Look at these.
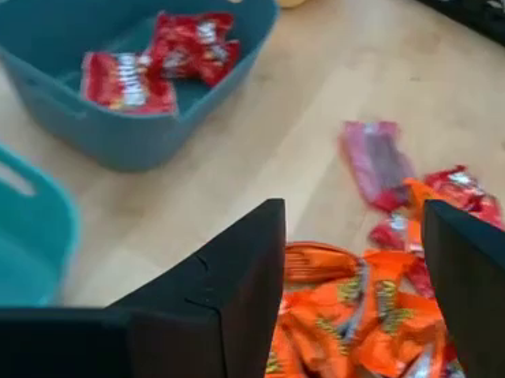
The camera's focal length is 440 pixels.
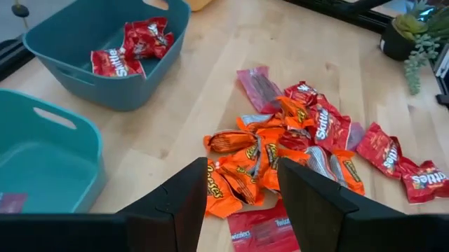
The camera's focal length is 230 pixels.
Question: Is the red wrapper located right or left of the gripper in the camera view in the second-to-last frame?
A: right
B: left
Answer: B

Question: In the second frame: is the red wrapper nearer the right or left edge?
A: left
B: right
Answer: B

